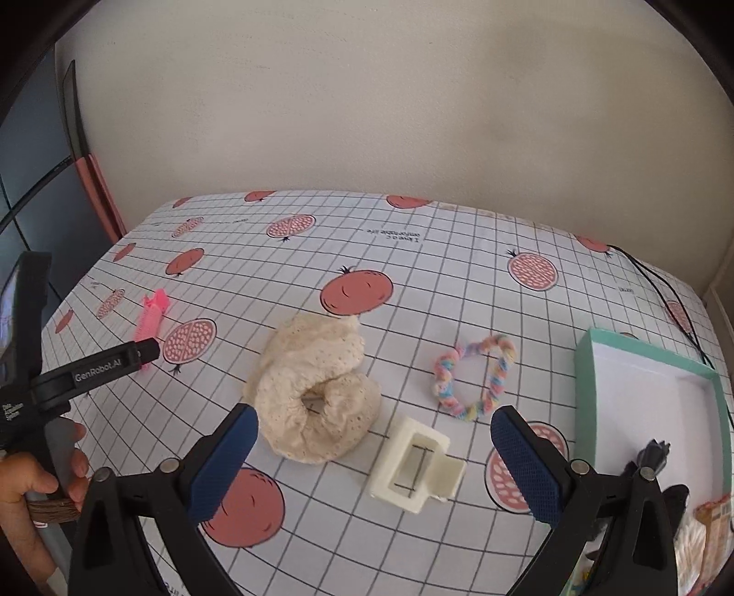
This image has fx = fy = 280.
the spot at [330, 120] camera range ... 15.4 in
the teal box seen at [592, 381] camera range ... 6.1 in
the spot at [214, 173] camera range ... 21.7 in
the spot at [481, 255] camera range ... 11.8 in
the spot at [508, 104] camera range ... 10.8 in
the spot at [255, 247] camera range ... 13.7 in
